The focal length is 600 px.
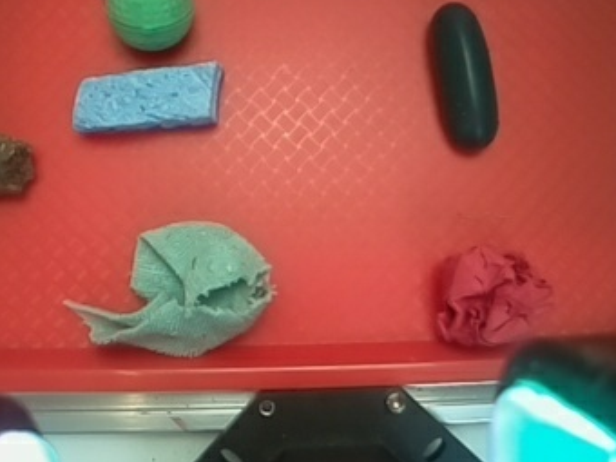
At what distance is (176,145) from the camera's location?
0.29 metres

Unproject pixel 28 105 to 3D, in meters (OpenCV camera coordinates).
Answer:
(-0.141, -0.063, 0.291)

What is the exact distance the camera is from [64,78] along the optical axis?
293mm

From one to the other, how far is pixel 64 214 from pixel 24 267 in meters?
0.03

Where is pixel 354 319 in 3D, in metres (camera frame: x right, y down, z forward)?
(0.022, 0.043, 0.292)

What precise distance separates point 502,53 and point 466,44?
0.119 ft

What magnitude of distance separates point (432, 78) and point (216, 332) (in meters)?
0.16

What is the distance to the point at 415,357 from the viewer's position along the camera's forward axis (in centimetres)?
28.0

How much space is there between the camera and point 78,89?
27.3cm

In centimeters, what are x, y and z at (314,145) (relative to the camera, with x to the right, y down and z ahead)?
(0.3, -4.2, 29.6)

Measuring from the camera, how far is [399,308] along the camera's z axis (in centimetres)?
29.3

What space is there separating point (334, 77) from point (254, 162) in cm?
5.9

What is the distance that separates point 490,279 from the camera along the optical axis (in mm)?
279

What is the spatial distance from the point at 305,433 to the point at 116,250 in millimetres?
125

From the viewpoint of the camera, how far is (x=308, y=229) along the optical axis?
0.29 meters

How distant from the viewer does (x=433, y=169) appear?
0.979 ft

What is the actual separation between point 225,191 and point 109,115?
0.07 m

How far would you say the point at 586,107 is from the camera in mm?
306
